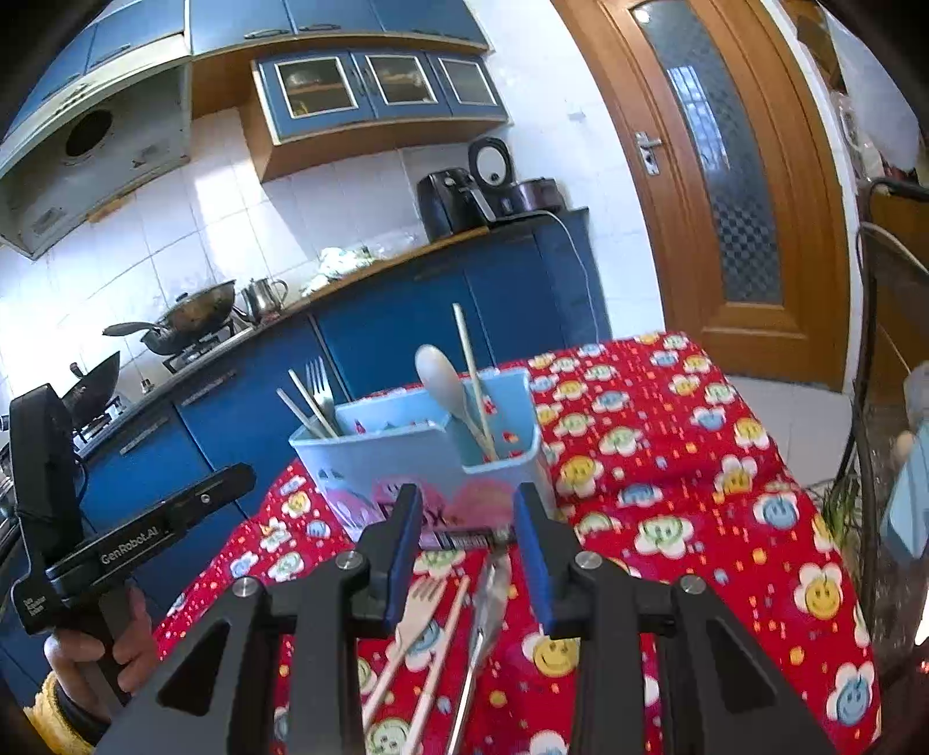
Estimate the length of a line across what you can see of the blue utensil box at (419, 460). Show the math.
Actual size ≈ 12.9 cm
Edge pixels: (404, 389), (439, 549)
Apparent size = √((439 − 404)² + (549 − 389)²) = 164 px
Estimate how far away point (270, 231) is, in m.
1.048
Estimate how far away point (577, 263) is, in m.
1.368
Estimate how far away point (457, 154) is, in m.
1.465
